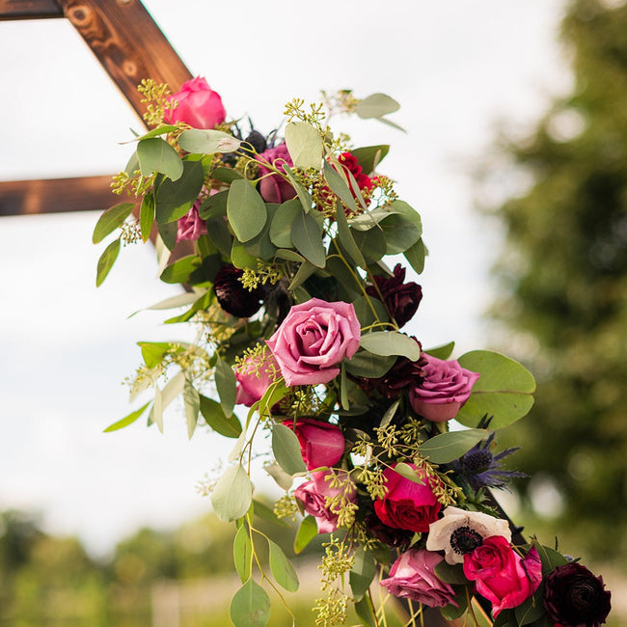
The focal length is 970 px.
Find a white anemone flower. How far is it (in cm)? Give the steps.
Pixel: (463, 532)
Endpoints: (426, 541), (507, 523)
Apparent span = √((507 - 426)² + (541 - 523)²) = 83 px
Actual span ≈ 6.8 cm
Depth = focal length · actual span / apparent span = 970 · 6.8 / 83 = 79.5 cm
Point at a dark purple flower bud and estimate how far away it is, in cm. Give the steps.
Pixel: (576, 597)
Endpoints: (548, 576), (605, 618)
Apparent span = √((605 - 548)² + (618 - 576)²) = 71 px
Actual span ≈ 5.7 cm
Depth = focal length · actual span / apparent span = 970 · 5.7 / 71 = 77.9 cm
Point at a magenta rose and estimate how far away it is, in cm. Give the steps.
Pixel: (315, 340)
Endpoints: (282, 373), (352, 305)
Apparent span = √((352 - 282)² + (373 - 305)²) = 98 px
Actual span ≈ 8.0 cm
Depth = focal length · actual span / apparent span = 970 · 8.0 / 98 = 79.2 cm
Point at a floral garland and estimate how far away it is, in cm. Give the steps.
Pixel: (329, 371)
Endpoints: (151, 82), (483, 622)
Apparent span = √((483 - 151)² + (622 - 82)²) = 634 px
Actual span ≈ 55.1 cm
Depth = focal length · actual span / apparent span = 970 · 55.1 / 634 = 84.3 cm
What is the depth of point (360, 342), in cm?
80.4
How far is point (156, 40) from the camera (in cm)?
104.1
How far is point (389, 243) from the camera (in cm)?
85.9
